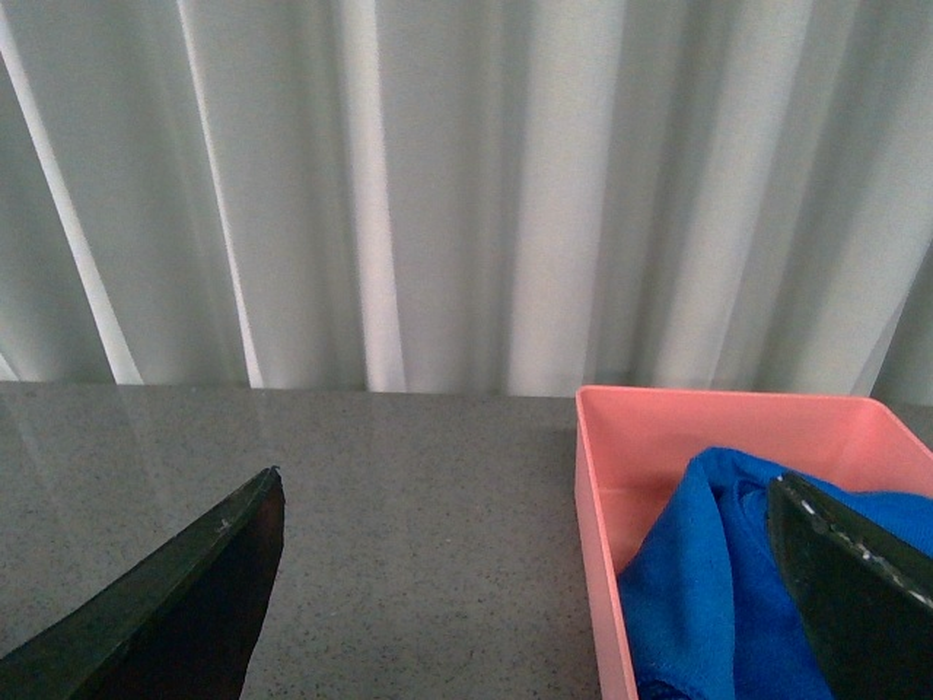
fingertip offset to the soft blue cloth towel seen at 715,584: 13 centimetres to the right, 21 centimetres down, 14 centimetres forward.
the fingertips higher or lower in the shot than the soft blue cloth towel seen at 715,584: Higher.
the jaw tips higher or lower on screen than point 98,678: Higher.
